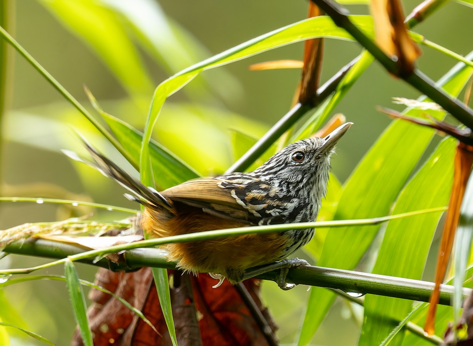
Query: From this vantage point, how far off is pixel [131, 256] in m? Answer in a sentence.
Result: Pixel [131, 256] sits about 0.289 m away.
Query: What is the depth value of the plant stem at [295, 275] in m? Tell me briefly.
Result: 0.279 m from the camera.
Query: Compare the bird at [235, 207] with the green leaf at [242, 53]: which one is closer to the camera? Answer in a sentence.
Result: The green leaf is closest.
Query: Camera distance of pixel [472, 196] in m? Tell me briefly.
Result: 0.235 m from the camera.
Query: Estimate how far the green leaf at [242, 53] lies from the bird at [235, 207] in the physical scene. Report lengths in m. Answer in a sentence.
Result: The distance is about 0.081 m.
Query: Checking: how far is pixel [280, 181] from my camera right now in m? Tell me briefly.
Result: 0.363 m from the camera.
